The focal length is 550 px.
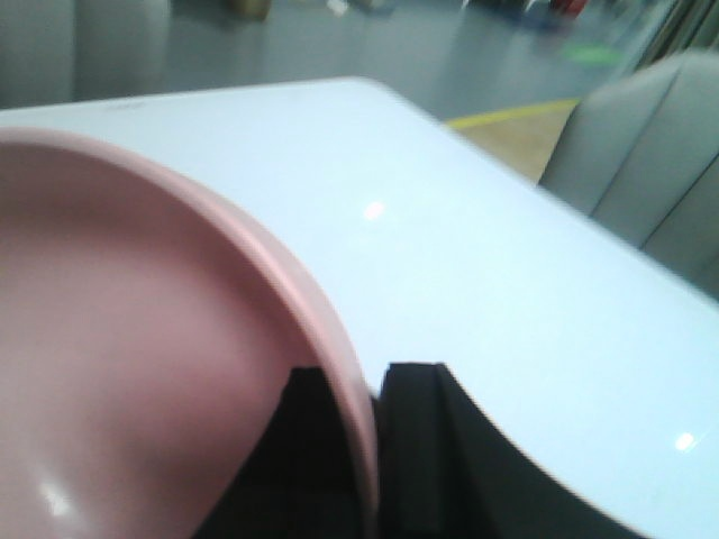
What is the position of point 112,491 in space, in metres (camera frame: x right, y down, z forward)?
(-0.063, 0.061, 0.144)

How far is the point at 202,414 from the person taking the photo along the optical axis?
13.9cm

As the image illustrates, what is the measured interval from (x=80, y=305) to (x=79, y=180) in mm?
36

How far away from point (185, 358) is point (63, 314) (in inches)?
1.28

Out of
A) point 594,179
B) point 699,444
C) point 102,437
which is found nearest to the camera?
point 102,437

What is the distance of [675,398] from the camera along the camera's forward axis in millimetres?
473

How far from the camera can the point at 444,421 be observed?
9.5 centimetres

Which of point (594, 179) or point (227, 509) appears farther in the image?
point (594, 179)

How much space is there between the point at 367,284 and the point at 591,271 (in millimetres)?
263

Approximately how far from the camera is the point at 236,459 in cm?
13.9

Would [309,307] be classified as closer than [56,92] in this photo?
Yes

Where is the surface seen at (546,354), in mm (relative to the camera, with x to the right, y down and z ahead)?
(162, 84, 474)

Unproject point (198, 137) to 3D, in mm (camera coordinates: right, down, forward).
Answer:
(-170, -127, 595)

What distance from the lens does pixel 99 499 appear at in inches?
5.65

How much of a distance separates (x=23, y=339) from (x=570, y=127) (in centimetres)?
104.4

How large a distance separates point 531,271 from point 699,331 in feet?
0.569

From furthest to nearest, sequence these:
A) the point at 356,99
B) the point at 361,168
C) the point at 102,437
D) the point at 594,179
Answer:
the point at 594,179
the point at 356,99
the point at 361,168
the point at 102,437

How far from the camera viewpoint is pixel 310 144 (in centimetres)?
64.9

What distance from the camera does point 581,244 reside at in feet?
2.069

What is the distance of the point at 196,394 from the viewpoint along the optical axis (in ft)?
0.457

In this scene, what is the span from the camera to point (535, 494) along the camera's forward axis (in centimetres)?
7.3

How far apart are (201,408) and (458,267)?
0.422 metres

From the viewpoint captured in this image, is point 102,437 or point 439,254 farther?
point 439,254
